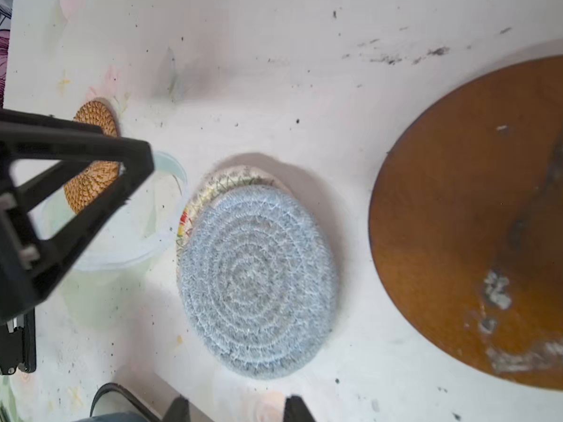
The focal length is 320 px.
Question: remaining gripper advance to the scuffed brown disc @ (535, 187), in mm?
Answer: 45 millimeters.

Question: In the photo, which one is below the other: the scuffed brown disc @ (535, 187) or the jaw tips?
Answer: The jaw tips.

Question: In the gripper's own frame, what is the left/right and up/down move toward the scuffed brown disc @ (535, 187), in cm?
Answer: Right: 11 centimeters, up: 5 centimeters.

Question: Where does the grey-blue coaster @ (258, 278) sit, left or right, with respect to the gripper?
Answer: Right.

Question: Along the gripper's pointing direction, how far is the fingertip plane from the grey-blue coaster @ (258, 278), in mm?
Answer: 90 millimeters.

